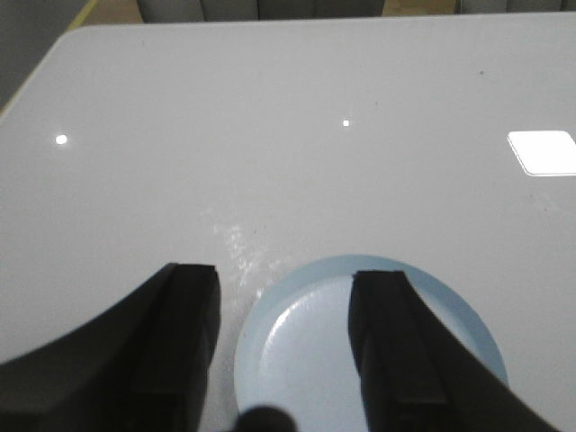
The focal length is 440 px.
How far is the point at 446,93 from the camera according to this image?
571mm

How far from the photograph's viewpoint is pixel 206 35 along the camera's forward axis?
0.706 m

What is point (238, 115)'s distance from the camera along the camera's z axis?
21.62 inches

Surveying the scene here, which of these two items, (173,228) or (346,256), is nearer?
(346,256)

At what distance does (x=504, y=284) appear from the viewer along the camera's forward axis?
371mm

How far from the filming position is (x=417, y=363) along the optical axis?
8.0 cm

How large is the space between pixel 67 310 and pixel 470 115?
0.476 m

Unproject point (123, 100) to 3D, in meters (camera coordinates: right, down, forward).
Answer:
(-0.216, -0.125, 0.580)

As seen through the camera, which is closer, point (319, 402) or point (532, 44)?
point (319, 402)

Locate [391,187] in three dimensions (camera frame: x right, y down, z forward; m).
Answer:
(0.105, -0.009, 0.454)

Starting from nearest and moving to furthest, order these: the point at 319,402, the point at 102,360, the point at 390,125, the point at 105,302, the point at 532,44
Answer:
the point at 102,360 < the point at 319,402 < the point at 105,302 < the point at 390,125 < the point at 532,44

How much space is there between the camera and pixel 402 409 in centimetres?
7.2

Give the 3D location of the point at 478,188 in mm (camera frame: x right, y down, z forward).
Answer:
(192, -8, 450)

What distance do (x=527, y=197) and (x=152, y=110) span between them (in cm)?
44.1

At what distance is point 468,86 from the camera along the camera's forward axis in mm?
580

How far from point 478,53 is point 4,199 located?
629 millimetres

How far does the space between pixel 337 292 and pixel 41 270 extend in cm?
26.1

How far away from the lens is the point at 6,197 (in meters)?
0.459

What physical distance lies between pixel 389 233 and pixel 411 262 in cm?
3.6

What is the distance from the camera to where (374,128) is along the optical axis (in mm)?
524

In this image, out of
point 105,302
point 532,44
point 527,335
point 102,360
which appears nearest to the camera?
point 102,360

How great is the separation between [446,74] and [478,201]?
0.782ft

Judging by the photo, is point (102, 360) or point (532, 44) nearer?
point (102, 360)
